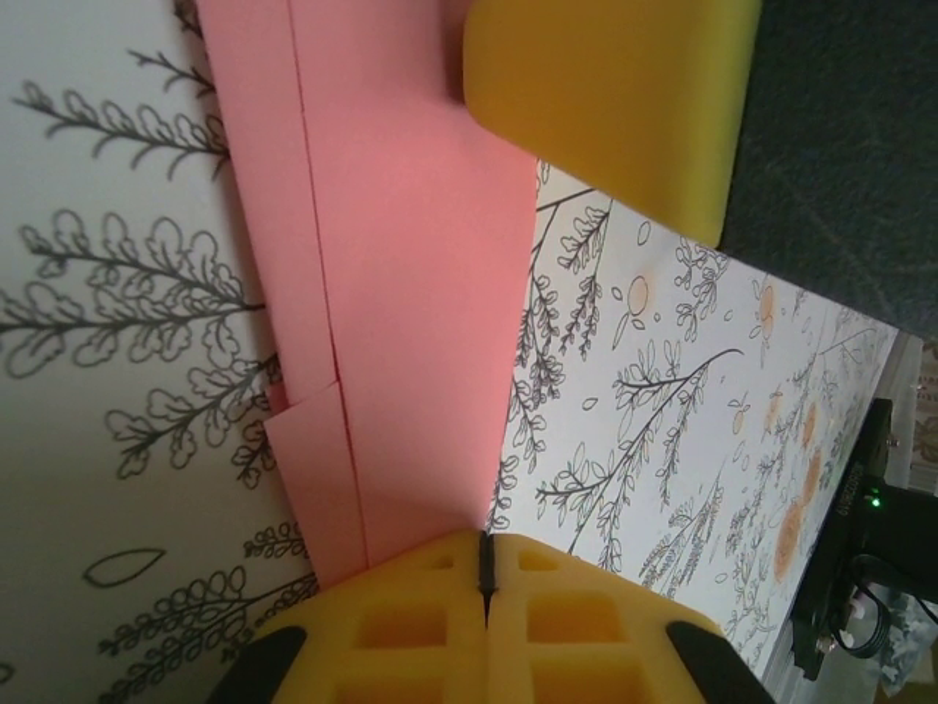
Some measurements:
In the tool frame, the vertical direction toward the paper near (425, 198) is up.
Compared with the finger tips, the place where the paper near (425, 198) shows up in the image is higher.
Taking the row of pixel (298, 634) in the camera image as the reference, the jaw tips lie above it.
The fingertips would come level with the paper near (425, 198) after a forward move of 0.3 inches.
